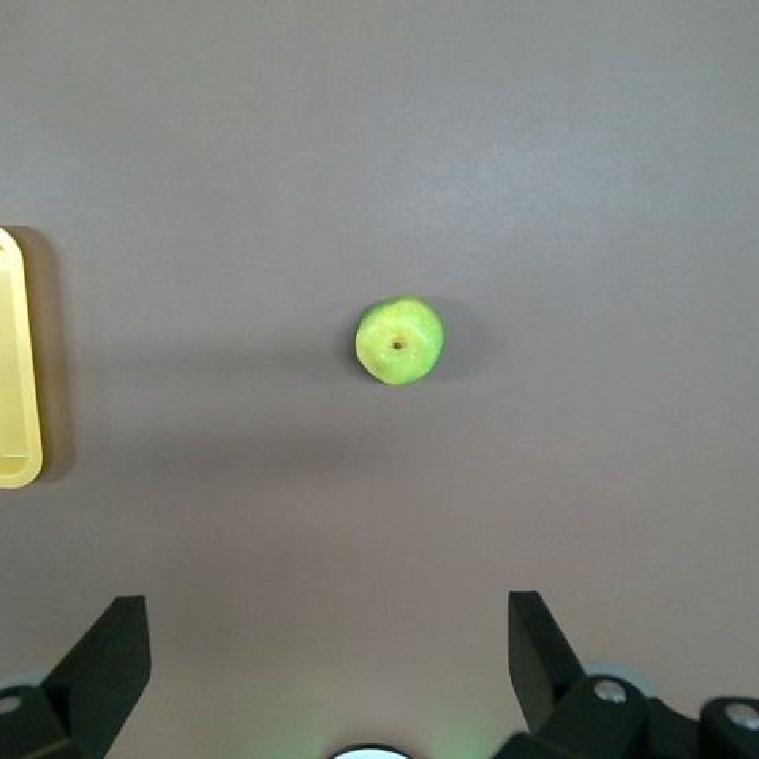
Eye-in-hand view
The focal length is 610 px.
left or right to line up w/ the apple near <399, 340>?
right
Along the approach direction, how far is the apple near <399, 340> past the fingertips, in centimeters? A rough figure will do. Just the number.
37
